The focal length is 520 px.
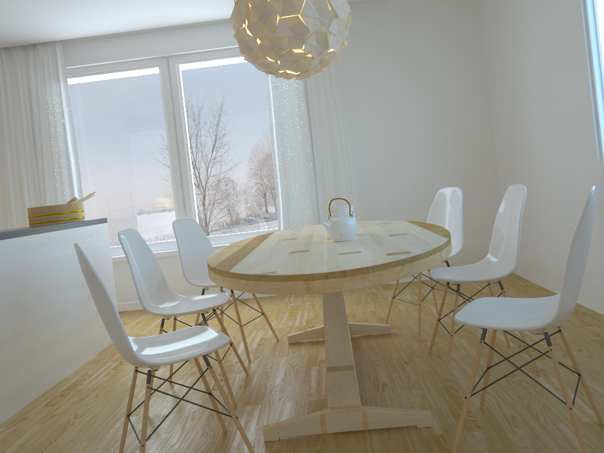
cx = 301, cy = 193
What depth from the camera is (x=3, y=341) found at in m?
2.71

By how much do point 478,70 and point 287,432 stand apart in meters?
3.99

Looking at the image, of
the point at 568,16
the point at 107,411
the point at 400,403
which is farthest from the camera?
the point at 568,16

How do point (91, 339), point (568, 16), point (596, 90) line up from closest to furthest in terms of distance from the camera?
1. point (596, 90)
2. point (568, 16)
3. point (91, 339)

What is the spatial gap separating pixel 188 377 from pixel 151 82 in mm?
3234

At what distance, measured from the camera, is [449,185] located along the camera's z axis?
501cm

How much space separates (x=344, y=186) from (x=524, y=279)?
179 cm

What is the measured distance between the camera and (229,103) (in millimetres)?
5194

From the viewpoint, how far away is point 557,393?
2.25m

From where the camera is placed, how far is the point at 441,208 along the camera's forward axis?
11.9 ft

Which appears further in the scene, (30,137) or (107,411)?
(30,137)

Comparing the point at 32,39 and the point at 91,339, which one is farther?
the point at 32,39

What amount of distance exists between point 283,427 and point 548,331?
1830 mm

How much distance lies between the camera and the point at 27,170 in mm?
5127

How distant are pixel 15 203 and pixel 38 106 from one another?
986 millimetres

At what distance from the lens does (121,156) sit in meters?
5.26

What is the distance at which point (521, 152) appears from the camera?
4331mm

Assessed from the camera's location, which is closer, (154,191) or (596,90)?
(596,90)

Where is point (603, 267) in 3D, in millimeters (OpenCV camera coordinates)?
(1858, 455, 3214)

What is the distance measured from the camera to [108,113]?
526 cm

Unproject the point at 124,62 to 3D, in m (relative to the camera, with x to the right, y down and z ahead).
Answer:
(-1.77, -1.30, 5.20)

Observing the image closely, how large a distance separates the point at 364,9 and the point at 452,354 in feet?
11.2

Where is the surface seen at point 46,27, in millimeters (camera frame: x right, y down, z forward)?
(-2292, -1493, 4691)
